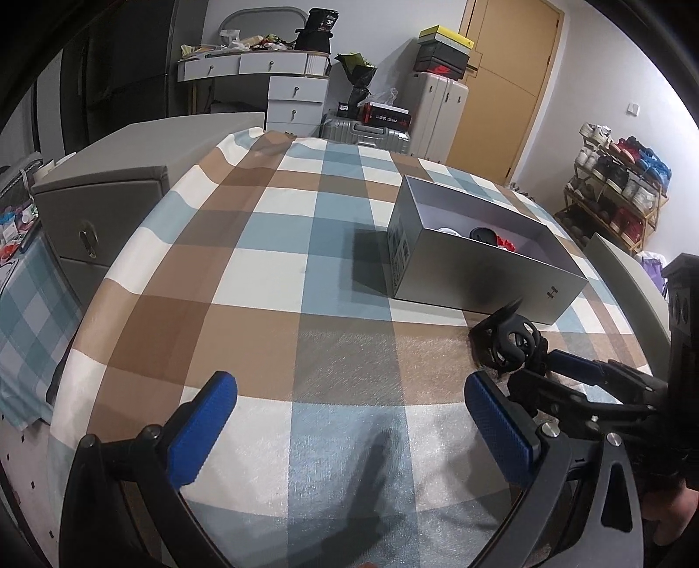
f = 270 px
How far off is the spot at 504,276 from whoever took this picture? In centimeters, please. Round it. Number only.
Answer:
18
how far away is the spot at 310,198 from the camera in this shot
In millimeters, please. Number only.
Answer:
292
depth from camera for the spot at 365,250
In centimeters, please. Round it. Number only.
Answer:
24
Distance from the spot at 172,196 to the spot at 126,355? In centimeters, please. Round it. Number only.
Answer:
17
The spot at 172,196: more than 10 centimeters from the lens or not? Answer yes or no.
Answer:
yes
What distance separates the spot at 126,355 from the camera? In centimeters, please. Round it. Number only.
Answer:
13
